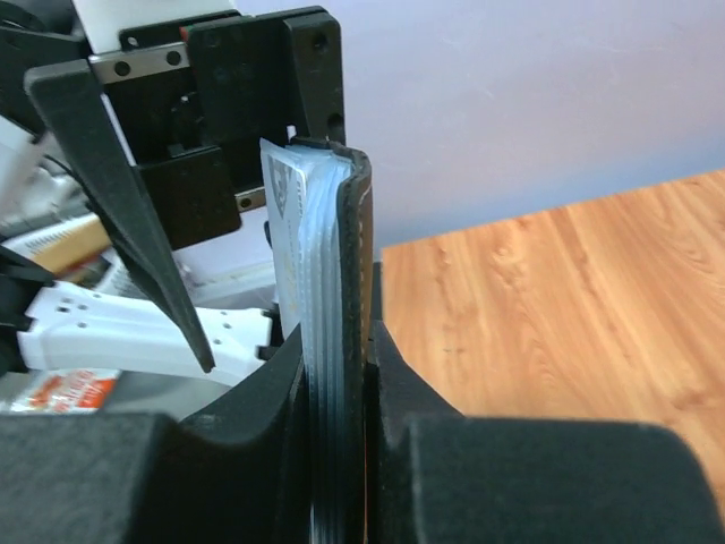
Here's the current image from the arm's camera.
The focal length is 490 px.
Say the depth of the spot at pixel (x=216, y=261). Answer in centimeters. approx. 77.8 centimeters
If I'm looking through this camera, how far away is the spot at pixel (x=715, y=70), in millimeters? approx. 591 millimeters
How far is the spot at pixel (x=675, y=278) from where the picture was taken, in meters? approx. 0.536 meters
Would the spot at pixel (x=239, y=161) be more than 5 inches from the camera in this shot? yes
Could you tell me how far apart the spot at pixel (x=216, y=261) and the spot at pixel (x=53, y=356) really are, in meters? approx. 0.389 meters
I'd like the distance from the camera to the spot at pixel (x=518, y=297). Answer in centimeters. approx. 58.3 centimeters
